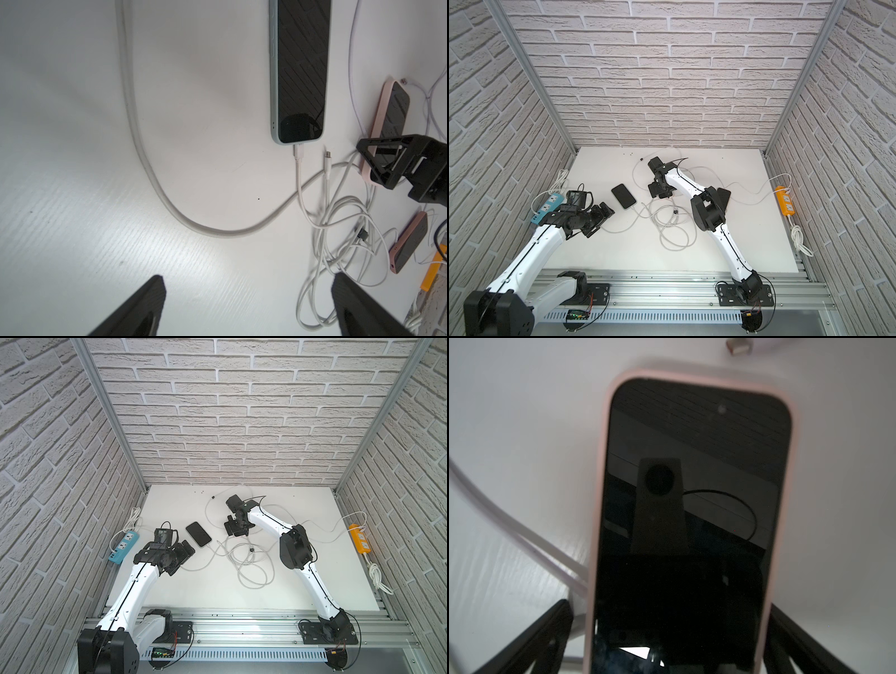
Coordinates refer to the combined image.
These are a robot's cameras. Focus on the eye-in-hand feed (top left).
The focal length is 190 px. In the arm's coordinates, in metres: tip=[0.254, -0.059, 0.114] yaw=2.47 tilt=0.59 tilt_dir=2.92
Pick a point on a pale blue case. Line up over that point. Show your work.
Pale blue case: pixel (272, 86)
Spot straight below the gripper: (195, 207)
Error right in the image: about 0.084 m
Error up in the image: about 0.108 m
Image right, in the arm's axes = (cos(yaw), sin(yaw)) = (cos(2.47), sin(2.47)) = (-0.783, 0.622)
Image up, in the arm's axes = (-sin(yaw), cos(yaw)) = (-0.622, -0.783)
Move = error right * image right + error up * image up = 0.084 * (-0.783, 0.622) + 0.108 * (-0.622, -0.783) = (-0.133, -0.032) m
Target = tip + move = (0.254, -0.059) + (-0.133, -0.032) = (0.121, -0.091) m
Length of the move = sqrt((-0.133)^2 + (-0.032)^2) = 0.137 m
Lined up to begin with (within 0.02 m)? 0.137 >= 0.02, so no
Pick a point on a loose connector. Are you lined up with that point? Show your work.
Loose connector: pixel (327, 153)
Spot straight below the gripper: (195, 207)
Error right in the image: about 0.178 m
Error up in the image: about 0.037 m
Image right, in the arm's axes = (cos(yaw), sin(yaw)) = (cos(2.47), sin(2.47)) = (-0.783, 0.622)
Image up, in the arm's axes = (-sin(yaw), cos(yaw)) = (-0.622, -0.783)
Move = error right * image right + error up * image up = 0.178 * (-0.783, 0.622) + 0.037 * (-0.622, -0.783) = (-0.162, 0.082) m
Target = tip + move = (0.254, -0.059) + (-0.162, 0.082) = (0.092, 0.023) m
Length of the move = sqrt((-0.162)^2 + 0.082^2) = 0.182 m
Lined up (within 0.02 m)? 0.182 >= 0.02, so no
